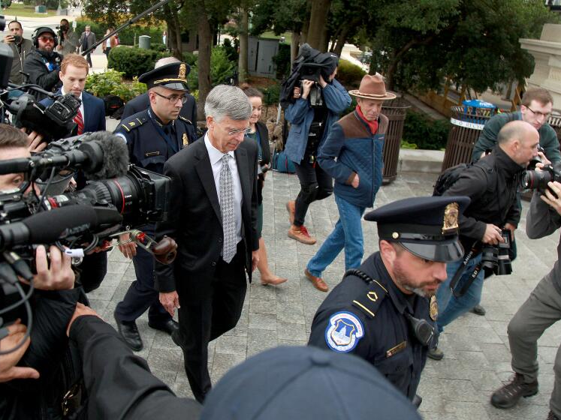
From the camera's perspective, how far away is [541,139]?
5442 mm

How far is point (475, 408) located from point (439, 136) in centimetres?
975

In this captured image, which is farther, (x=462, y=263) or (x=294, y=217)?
(x=294, y=217)

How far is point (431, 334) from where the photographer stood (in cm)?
258

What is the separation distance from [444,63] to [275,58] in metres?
9.14

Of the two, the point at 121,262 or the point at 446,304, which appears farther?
the point at 121,262

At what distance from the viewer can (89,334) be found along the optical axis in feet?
7.04

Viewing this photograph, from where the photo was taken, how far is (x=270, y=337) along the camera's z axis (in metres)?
4.79

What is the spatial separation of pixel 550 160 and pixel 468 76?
28.3 feet

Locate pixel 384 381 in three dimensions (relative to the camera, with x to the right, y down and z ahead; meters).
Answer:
(0.20, 0.34, 1.13)

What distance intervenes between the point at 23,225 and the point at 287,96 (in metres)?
4.87

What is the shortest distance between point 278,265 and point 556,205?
299 centimetres

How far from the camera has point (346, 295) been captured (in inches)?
101

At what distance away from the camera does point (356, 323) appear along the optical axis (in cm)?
242

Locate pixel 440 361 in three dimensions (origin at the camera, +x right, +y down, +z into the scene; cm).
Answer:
(131, 125, 469)

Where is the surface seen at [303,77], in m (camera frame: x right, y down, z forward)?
(0.26, -1.46, 6.28)

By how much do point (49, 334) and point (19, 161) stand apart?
27.2 inches

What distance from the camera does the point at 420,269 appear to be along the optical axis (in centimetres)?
259

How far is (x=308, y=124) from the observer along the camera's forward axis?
624cm

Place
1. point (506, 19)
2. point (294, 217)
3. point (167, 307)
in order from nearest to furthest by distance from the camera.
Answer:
1. point (167, 307)
2. point (294, 217)
3. point (506, 19)

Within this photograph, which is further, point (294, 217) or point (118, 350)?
point (294, 217)

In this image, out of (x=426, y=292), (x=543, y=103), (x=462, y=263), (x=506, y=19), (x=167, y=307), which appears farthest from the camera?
(x=506, y=19)

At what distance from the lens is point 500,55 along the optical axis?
13.6 m
